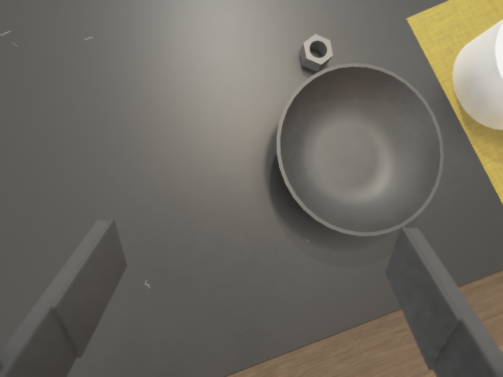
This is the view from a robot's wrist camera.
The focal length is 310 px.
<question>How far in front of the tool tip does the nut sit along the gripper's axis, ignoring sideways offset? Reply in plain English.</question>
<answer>About 250 millimeters, forward only.</answer>
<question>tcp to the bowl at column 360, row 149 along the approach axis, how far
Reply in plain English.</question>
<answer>Something like 198 millimeters.</answer>
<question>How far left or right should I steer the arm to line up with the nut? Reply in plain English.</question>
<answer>57 millimeters right, more or less.</answer>
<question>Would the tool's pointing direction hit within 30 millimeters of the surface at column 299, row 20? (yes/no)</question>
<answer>no</answer>
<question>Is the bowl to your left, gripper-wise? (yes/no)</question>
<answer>no</answer>
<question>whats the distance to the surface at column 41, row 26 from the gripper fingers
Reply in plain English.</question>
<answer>Close to 299 millimeters.</answer>
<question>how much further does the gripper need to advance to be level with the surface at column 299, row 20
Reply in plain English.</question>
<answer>About 271 millimeters, forward only.</answer>
